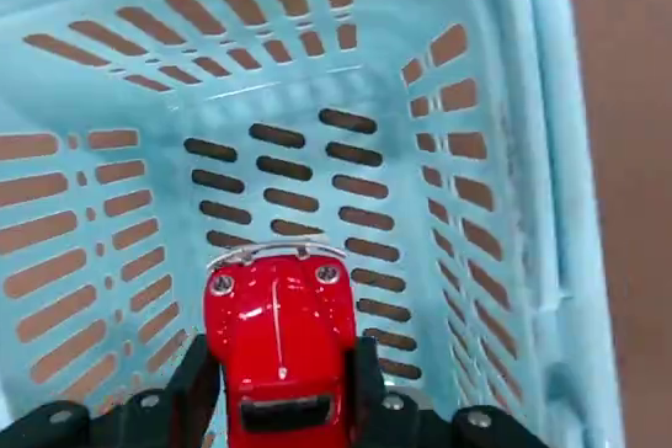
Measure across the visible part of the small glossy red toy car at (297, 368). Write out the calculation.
Physical size ≈ 3.3 cm
Endpoints: (223, 368), (345, 368)
Size in the image = 345 - 223 = 122 px
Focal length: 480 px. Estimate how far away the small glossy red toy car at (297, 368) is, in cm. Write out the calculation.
Distance from the camera = focal length · physical size / size in the image = 480 · 3.3 / 122 = 13.0 cm
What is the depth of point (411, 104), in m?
0.276
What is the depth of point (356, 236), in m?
0.322
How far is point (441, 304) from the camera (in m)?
0.312
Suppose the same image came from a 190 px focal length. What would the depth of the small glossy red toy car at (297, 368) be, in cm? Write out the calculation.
Distance from the camera = focal length · physical size / size in the image = 190 · 3.3 / 122 = 5.1 cm
